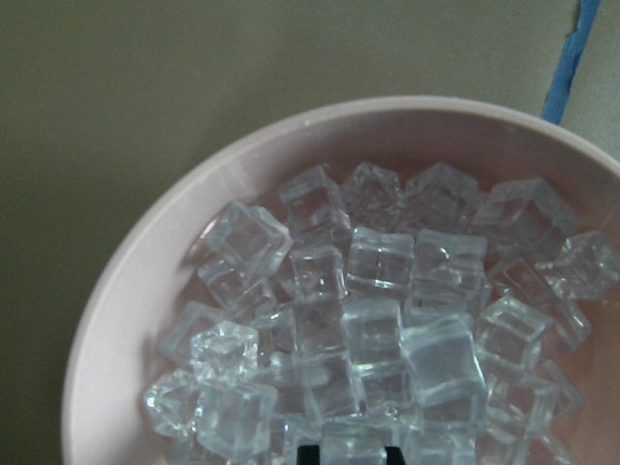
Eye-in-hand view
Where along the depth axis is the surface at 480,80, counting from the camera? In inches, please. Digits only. 9.4
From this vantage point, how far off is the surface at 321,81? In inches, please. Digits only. 9.4
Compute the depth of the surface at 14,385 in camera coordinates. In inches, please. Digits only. 10.1
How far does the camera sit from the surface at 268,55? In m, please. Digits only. 0.238
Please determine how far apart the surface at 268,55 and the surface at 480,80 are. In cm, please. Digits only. 11.4
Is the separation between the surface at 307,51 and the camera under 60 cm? yep
